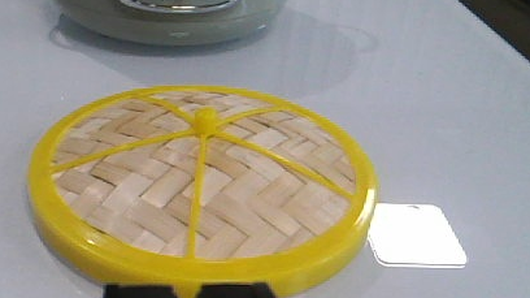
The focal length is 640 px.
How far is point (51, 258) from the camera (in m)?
0.35
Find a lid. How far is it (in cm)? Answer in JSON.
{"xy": [186, 188], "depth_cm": 36.0}
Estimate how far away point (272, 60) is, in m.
0.60
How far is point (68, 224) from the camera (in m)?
0.35
